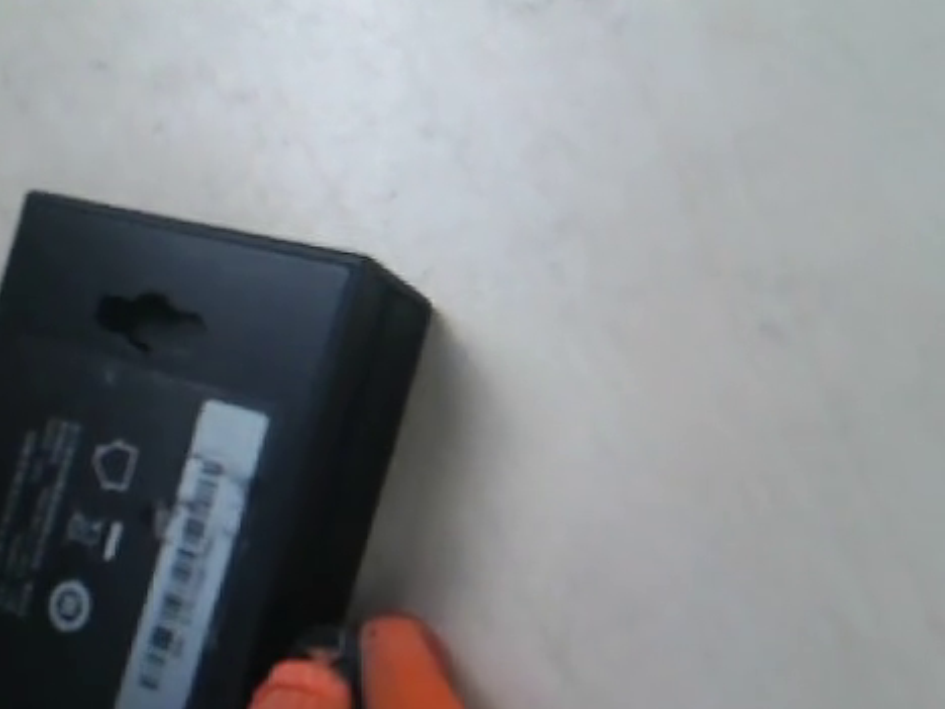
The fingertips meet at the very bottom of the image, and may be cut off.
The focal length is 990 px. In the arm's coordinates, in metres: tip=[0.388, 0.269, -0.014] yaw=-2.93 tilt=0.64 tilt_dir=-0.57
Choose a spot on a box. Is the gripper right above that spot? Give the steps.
Box: pixel (146, 556)
Going straight down, the gripper lands at: (384, 688)
Error right in the picture ≈ -0.018 m
Error up in the picture ≈ 0.017 m
Picture right, in the arm's axes = (cos(yaw), sin(yaw)) = (cos(-2.93), sin(-2.93)) = (-0.978, -0.210)
Picture up, in the arm's axes = (-sin(yaw), cos(yaw)) = (0.210, -0.978)
Move = error right · picture right + error up · picture up = -0.018 · (-0.978, -0.210) + 0.017 · (0.210, -0.978) = (0.021, -0.013) m
Goal = tip + move = (0.388, 0.269) + (0.021, -0.013) = (0.409, 0.256) m
Distance to move = √(0.021² + (-0.013)²) = 0.025 m
Lined up (within 0.02 m)? 0.025 ≥ 0.02, so no
